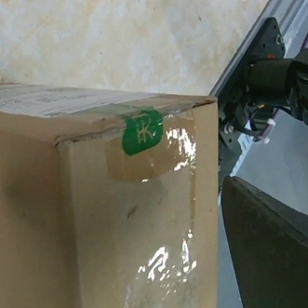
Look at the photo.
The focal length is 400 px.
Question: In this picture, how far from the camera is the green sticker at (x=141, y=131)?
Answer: ~148 mm

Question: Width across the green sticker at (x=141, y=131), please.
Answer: ~14 mm

